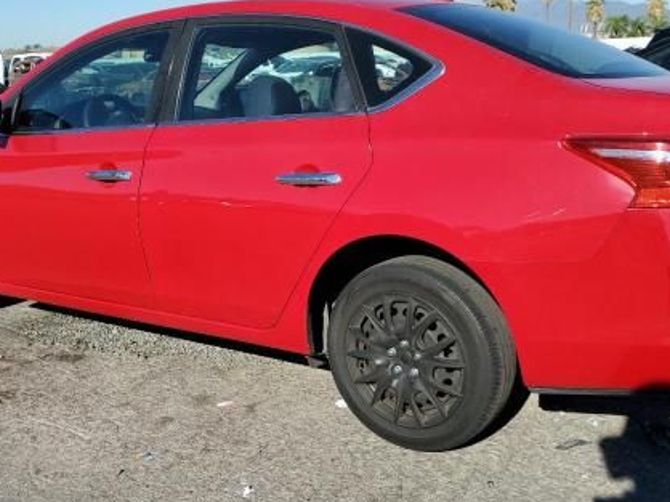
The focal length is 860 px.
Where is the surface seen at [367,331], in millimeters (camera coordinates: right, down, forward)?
(122, 298, 3194)

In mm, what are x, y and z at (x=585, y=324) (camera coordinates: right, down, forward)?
(798, 234, 2740)

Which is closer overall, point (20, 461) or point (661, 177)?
point (661, 177)

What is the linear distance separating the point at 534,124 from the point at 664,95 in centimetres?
40

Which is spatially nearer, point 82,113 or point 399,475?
point 399,475

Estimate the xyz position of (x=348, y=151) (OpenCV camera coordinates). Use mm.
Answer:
(49, -361, 3104)

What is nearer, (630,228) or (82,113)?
(630,228)

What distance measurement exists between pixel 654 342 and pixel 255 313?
154 cm

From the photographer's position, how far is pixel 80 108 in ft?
13.3

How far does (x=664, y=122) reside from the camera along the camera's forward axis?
2618mm

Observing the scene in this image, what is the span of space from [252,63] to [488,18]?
1.00 meters

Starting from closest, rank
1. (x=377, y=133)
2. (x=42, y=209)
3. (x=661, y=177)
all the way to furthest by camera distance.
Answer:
(x=661, y=177), (x=377, y=133), (x=42, y=209)

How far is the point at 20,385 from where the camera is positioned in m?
3.90

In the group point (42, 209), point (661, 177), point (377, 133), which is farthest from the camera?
point (42, 209)

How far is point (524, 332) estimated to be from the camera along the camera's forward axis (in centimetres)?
284

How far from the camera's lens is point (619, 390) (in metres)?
2.79

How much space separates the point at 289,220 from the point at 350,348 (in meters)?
0.54

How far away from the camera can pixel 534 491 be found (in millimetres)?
2892

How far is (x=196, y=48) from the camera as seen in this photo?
12.1ft

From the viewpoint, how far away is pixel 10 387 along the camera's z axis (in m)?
3.89

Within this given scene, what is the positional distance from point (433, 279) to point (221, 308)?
3.30 feet

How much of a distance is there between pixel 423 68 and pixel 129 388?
6.32 feet

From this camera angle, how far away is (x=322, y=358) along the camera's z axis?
3476mm
